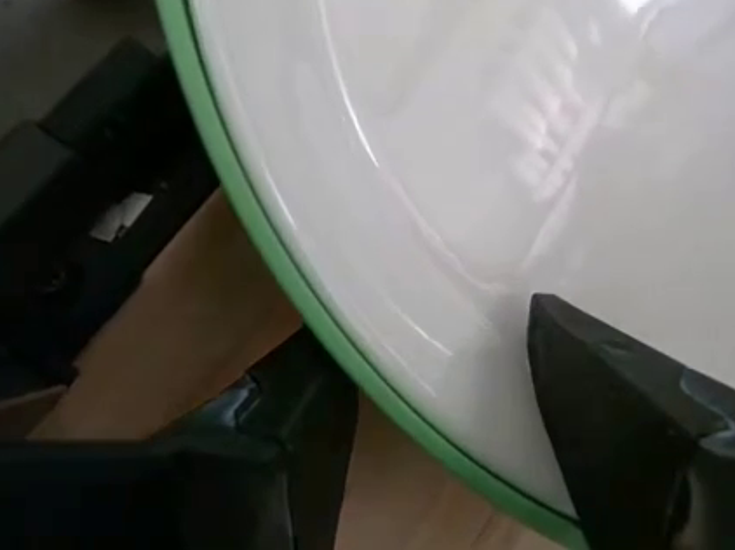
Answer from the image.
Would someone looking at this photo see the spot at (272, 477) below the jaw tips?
yes

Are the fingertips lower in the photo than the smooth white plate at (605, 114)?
yes

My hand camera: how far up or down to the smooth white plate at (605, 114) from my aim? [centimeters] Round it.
up 4 centimetres

